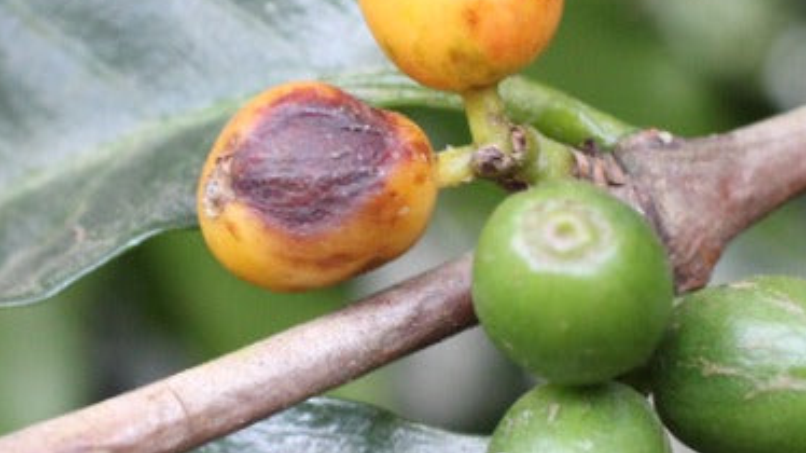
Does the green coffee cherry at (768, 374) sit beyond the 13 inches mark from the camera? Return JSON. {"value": false}
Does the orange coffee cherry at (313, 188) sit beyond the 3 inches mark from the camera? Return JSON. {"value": true}
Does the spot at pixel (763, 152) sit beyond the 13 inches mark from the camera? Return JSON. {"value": false}
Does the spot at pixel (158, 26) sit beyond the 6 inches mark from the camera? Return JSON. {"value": true}
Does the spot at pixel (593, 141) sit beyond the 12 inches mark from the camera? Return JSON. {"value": false}
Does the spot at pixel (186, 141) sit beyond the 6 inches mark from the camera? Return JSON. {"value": true}
